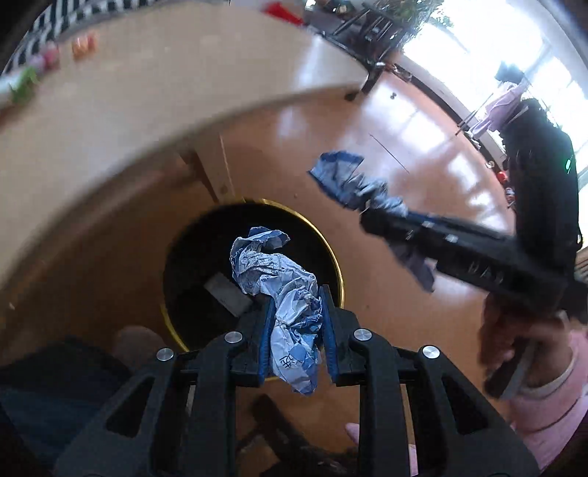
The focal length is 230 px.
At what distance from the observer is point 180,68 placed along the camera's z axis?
0.12m

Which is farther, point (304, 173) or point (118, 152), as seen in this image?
point (304, 173)

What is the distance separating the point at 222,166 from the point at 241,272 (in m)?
0.20

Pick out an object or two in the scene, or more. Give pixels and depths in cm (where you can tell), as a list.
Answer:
- blown-out bright window (489, 48)
- pale beige tabletop (147, 95): 10.0 cm

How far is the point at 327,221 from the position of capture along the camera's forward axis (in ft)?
2.23

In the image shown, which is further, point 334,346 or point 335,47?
point 335,47

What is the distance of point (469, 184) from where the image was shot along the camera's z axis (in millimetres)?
1365

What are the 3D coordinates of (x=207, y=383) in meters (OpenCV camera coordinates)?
(-0.025, 0.042, 0.052)

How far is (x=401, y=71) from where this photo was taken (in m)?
2.05

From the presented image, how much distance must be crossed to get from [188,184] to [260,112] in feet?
1.72

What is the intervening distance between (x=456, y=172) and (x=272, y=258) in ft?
5.92

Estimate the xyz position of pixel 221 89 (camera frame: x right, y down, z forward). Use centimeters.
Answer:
(-4.9, -10.0, 12.2)

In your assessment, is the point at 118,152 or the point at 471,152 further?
the point at 471,152

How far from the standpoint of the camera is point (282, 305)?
10.3 centimetres

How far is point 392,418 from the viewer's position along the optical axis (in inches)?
1.53

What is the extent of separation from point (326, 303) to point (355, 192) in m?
0.08

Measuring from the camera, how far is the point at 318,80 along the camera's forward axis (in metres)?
0.17

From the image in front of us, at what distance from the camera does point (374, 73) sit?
3.361 ft
